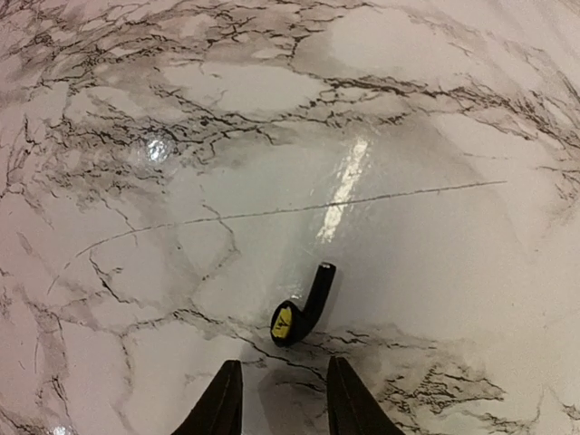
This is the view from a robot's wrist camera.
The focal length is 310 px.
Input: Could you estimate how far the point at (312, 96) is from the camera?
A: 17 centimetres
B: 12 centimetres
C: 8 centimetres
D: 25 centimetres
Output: B
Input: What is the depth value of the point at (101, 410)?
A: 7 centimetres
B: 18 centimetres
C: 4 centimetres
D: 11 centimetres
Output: D
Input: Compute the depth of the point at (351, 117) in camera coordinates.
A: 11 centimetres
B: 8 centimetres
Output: A
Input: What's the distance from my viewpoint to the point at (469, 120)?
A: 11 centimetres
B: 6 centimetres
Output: A
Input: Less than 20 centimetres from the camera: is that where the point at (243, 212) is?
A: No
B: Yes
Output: B
